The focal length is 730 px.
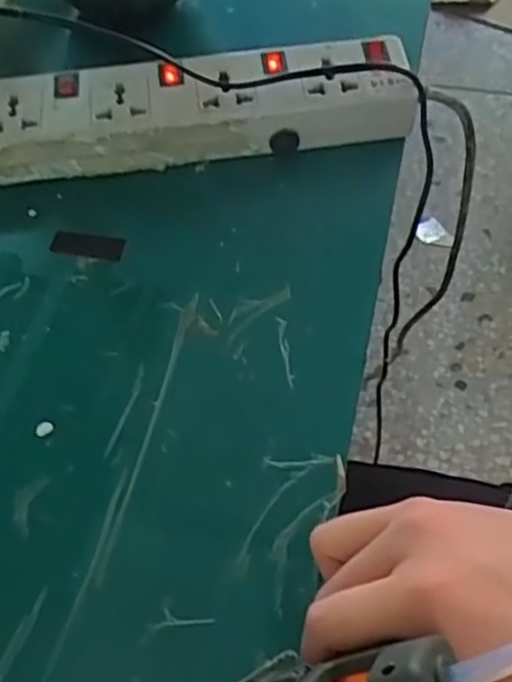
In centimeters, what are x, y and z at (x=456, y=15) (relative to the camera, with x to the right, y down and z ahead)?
(47.4, -76.8, 174.5)

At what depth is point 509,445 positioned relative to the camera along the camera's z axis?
1.141m

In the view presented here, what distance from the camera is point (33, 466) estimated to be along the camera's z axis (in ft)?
1.169

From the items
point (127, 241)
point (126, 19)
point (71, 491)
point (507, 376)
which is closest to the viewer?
point (71, 491)

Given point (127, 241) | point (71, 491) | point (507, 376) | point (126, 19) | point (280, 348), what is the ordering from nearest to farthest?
1. point (71, 491)
2. point (280, 348)
3. point (127, 241)
4. point (126, 19)
5. point (507, 376)

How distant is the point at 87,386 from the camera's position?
1.242 feet

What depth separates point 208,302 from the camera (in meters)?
0.401

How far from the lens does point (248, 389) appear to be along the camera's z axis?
14.54 inches

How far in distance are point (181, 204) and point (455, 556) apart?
275mm

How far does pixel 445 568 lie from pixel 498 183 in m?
1.388

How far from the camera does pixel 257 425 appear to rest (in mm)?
359

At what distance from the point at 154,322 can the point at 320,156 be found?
0.154 meters

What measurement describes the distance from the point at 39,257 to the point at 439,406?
2.912 feet

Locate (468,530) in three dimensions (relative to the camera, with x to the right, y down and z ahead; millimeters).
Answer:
(77, 69, 259)

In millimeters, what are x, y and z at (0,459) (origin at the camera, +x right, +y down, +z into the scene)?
(-125, 58, 359)

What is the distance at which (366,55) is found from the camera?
1.506 ft

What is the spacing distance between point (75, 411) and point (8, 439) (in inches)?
1.38

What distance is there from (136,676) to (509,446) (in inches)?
37.63

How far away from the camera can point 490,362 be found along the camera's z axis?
1.234m

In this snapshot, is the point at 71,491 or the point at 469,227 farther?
the point at 469,227

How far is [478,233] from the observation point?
4.599ft

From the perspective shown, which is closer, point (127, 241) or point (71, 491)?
point (71, 491)
